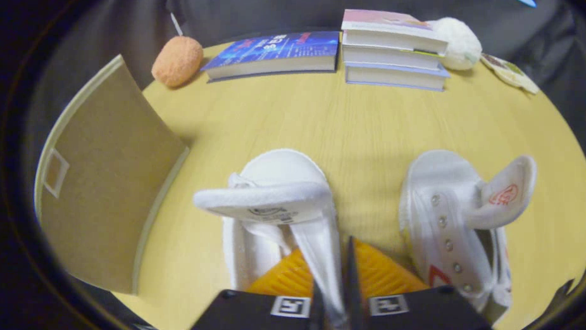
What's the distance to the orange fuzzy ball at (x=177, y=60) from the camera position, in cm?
It's 34.8 cm away.

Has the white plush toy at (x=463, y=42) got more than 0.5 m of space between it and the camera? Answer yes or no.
No

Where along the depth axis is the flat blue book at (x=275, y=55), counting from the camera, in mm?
315 mm from the camera.

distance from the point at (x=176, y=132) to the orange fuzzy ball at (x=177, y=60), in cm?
Looks like 21.9 cm.

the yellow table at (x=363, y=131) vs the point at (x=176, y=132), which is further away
The point at (x=176, y=132).

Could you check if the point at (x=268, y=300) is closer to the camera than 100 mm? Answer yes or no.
Yes

